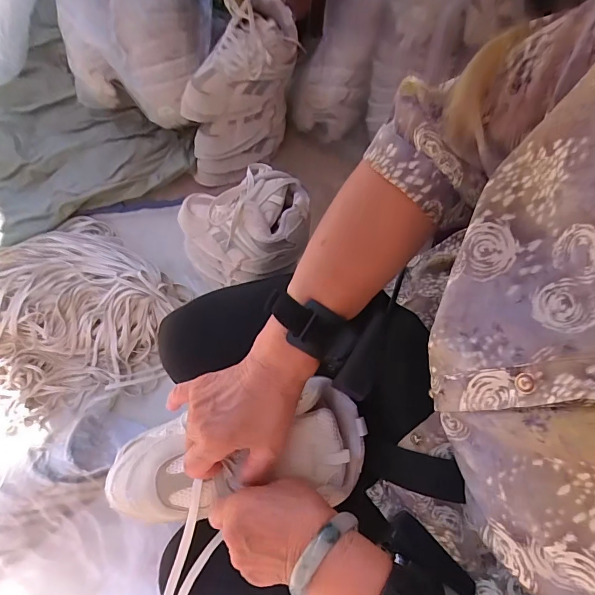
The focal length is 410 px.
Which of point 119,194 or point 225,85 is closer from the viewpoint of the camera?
point 225,85

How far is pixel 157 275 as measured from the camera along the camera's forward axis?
0.834 meters

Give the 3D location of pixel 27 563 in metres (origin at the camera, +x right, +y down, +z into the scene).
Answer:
(-0.402, 0.402, 0.583)

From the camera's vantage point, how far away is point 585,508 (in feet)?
0.522

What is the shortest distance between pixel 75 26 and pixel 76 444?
0.878m

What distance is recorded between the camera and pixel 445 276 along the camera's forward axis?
0.371m

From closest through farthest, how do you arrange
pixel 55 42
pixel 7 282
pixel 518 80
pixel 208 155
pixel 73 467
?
pixel 518 80 → pixel 73 467 → pixel 7 282 → pixel 208 155 → pixel 55 42

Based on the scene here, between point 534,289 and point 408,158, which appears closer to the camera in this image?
point 534,289

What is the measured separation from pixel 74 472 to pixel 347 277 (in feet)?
1.873

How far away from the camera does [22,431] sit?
78.2 cm

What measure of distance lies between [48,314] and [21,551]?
394mm

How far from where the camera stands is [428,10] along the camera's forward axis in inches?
34.08

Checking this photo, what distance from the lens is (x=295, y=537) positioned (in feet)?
0.860

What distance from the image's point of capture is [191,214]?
0.652 meters

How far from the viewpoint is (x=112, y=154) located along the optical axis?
0.938 meters

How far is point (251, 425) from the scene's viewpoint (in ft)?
0.965

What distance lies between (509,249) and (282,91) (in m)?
0.777

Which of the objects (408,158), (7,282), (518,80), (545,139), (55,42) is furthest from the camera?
(55,42)

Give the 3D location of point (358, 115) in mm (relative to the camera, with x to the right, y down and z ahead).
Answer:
(142, -394, 959)

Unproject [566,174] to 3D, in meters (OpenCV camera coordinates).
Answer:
(0.125, -0.055, 0.190)

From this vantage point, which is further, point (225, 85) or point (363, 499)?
point (225, 85)

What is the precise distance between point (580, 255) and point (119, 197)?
92.8 cm

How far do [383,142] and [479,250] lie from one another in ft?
0.348
